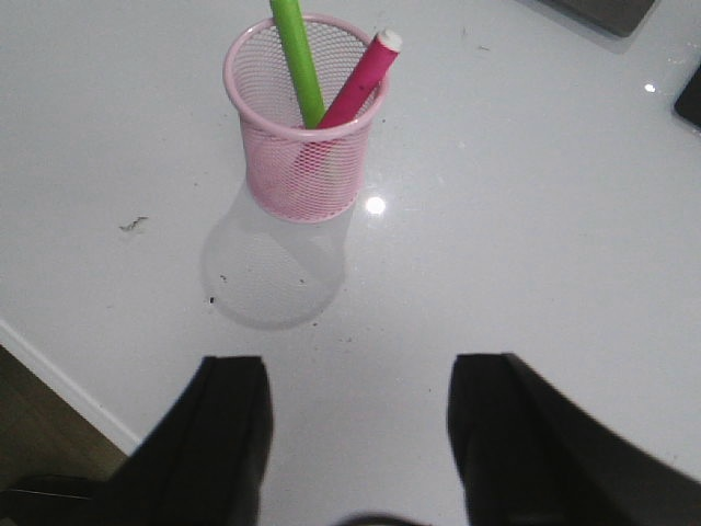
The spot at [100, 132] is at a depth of 381 millimeters.
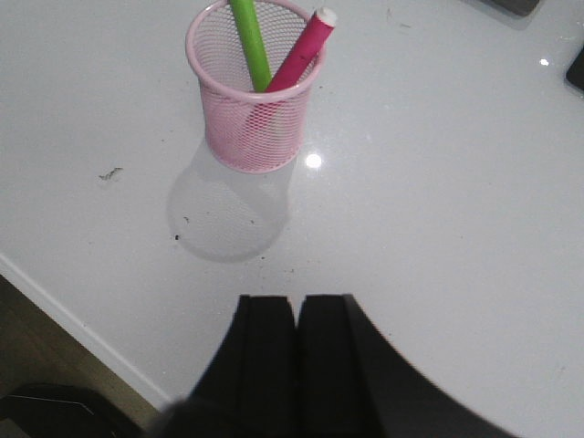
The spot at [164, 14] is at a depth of 424 millimeters.
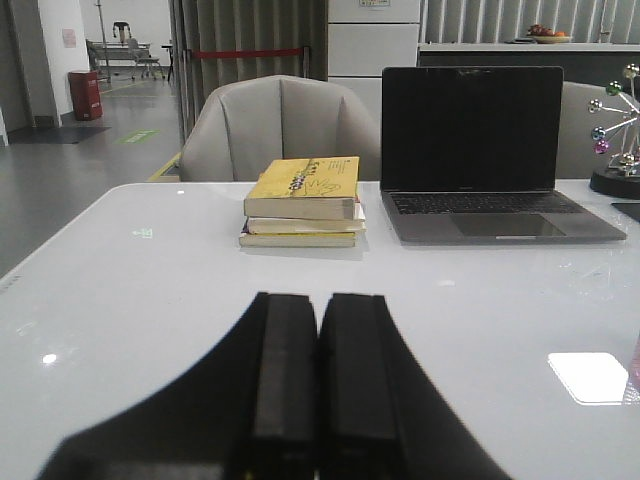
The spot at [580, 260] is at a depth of 604 millimeters.
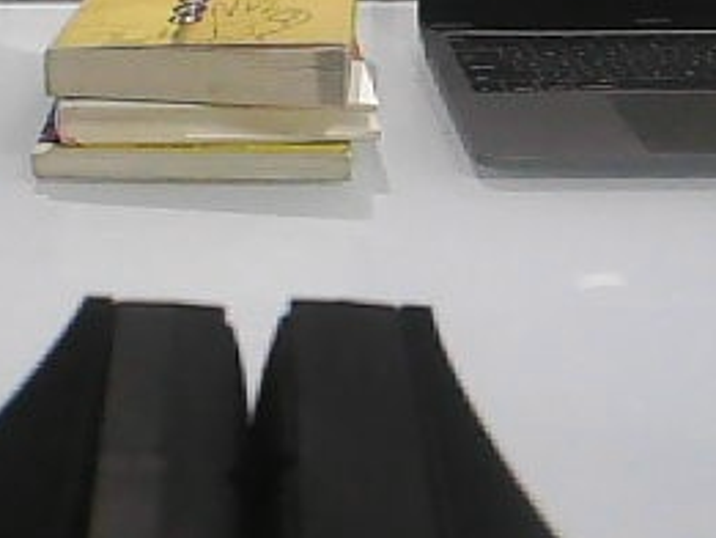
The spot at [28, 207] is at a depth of 610 millimeters.
